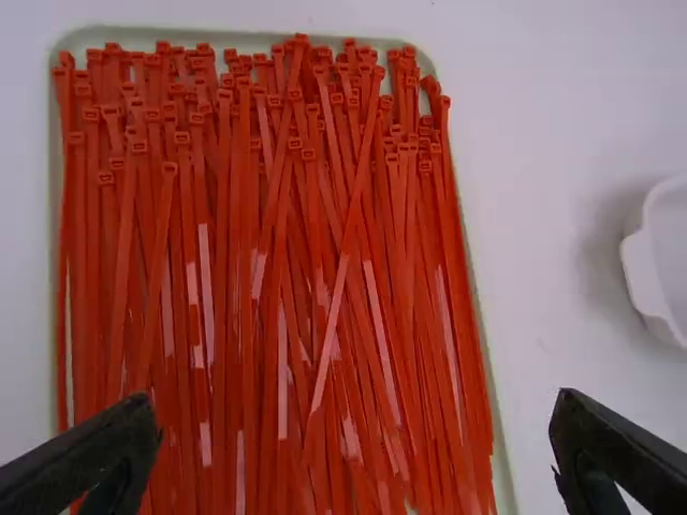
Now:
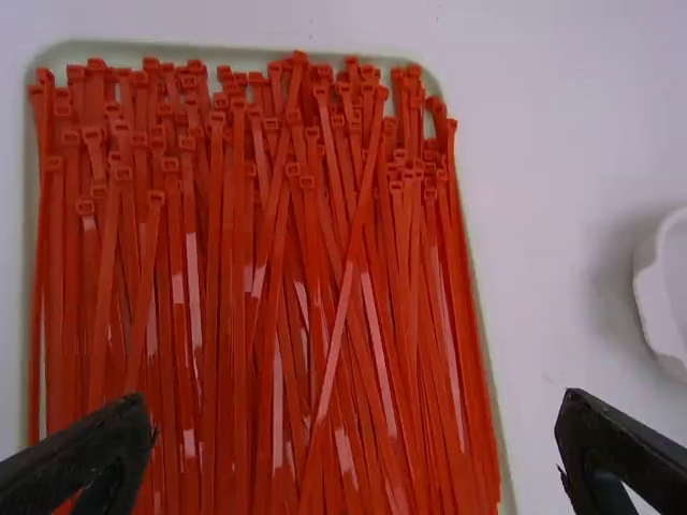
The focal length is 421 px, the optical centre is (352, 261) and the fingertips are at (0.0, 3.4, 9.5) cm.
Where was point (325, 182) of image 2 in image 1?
[325, 155]
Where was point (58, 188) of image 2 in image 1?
[80, 160]
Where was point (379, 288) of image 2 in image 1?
[377, 255]
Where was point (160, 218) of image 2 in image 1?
[173, 187]
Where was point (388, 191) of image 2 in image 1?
[384, 163]
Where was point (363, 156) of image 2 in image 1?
[361, 130]
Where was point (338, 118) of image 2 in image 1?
[337, 96]
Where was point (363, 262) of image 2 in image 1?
[361, 230]
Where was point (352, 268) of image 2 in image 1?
[351, 236]
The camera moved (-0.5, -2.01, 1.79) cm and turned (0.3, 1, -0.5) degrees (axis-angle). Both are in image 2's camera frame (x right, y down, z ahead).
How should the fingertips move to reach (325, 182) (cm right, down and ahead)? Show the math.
In image 1: (325, 155)
Lens distortion: small
Without the rotation = (325, 155) rotated by (-0.3, -1, 0.5) degrees = (319, 157)
Shift in y = 157 - 182 = -25 px
Pixels from centre = 157 - 261 = -104 px
Depth = (focal length * move down - pixels from centre * move ahead) / shift = (421 * (-2.01) - (-104) * 1.79) / (-25) = (-846.21 - (-186.16)) / (-25) = -660.05 / (-25) = 26.4 cm
Right of the camera = (x - centre x) * depth / focal length = (325 - 352) * 26.4 / 421 = -1.7 cm
Down from the camera = (y - centre y) * depth / focal length = (182 - 261) * 26.4 / 421 = -5.0 cm
Offset = (right, down, depth) - fingertips = (-1.7, -5.0, 26.4) - (0.0, 3.4, 9.5) = (-1.7, -8.4, 16.9) cm
Between the fingers? no
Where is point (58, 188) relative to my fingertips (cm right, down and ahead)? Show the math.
In image 1: (80, 160)
Lens distortion: small
Without the rotation = (80, 160) rotated by (-0.3, -1, 0.5) degrees = (71, 159)
Shift in y = 159 - 188 = -29 px
Pixels from centre = 159 - 261 = -102 px
Depth = (focal length * move down - pixels from centre * move ahead) / shift = (421 * (-2.01) - (-102) * 1.79) / (-29) = (-846.21 - (-182.58)) / (-29) = -663.63 / (-29) = 22.9 cm
Right of the camera ≈ -16.2 cm
Down from the camera ≈ -4.1 cm
Offset = (right, down, depth) - fingertips = (-16.2, -4.1, 22.9) - (0.0, 3.4, 9.5) = (-16.2, -7.5, 13.4) cm
Between the fingers? no
